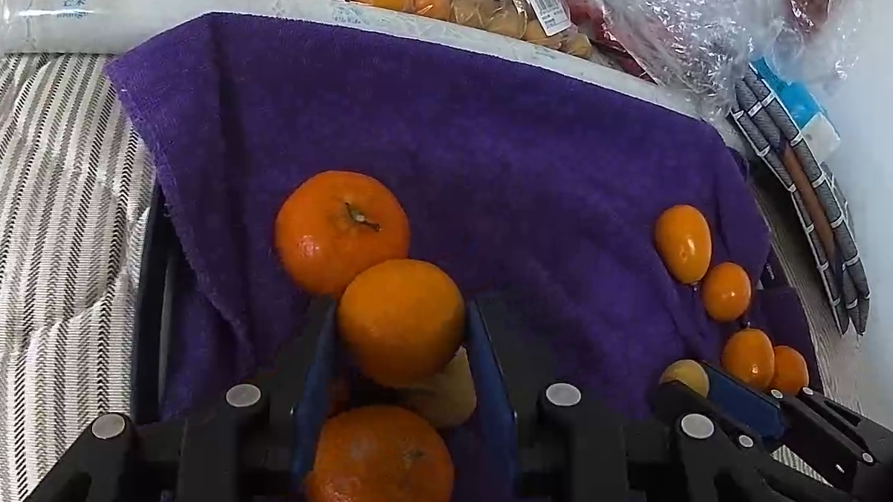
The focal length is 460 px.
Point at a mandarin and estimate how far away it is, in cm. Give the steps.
Location: (401, 322)
Edges: (348, 349), (459, 291)
Apparent size = sqrt((459 - 348)^2 + (349 - 291)^2) = 125 px
Real size: about 3.1 cm
Depth = focal length * real size / apparent size = 460 * 3.1 / 125 = 11.4 cm
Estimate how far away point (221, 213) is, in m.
0.139
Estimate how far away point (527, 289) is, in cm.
17.7
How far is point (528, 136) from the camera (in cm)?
22.7
